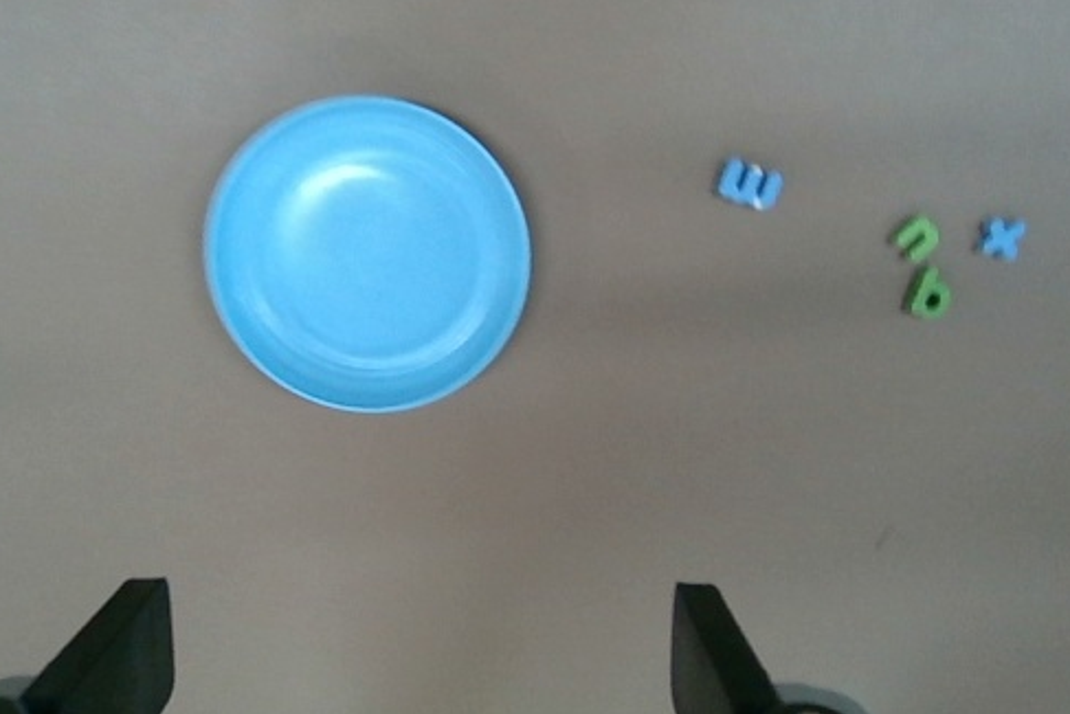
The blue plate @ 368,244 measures 200 millimetres across.
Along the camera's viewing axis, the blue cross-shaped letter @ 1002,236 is 557 millimetres out.
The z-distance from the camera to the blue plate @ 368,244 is 548 millimetres.
